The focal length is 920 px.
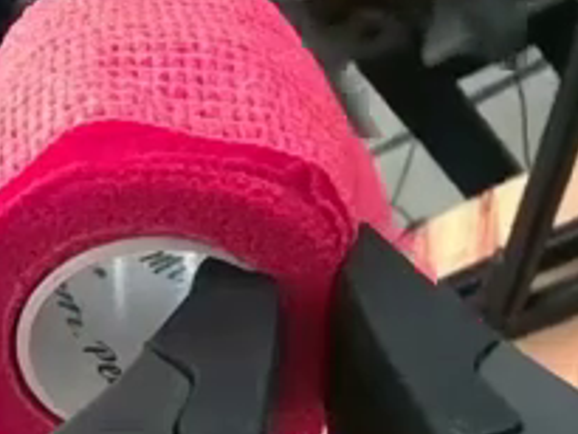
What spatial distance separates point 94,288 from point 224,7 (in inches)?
1.68

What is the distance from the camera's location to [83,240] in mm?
97

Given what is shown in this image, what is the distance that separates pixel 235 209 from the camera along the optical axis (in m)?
0.096

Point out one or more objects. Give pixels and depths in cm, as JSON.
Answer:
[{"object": "red bandage roll", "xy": [142, 207], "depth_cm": 9.6}]

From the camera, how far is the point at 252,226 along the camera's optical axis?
0.317 feet

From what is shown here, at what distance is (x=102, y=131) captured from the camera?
0.315 feet

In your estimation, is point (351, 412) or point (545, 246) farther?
point (545, 246)

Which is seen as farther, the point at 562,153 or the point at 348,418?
the point at 562,153

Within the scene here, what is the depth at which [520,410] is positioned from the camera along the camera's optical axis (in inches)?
2.58

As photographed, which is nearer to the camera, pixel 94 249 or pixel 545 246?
pixel 94 249

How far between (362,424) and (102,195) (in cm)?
3.4

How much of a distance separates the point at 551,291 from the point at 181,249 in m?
0.598

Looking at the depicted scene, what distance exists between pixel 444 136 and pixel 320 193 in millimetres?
957

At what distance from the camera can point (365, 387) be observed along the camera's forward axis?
86mm

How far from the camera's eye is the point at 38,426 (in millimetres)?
107

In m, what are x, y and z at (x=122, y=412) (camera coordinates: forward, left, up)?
(0.064, 0.012, -0.013)

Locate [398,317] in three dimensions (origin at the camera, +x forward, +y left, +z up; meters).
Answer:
(0.081, -0.009, -0.008)

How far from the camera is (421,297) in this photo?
8.4 centimetres
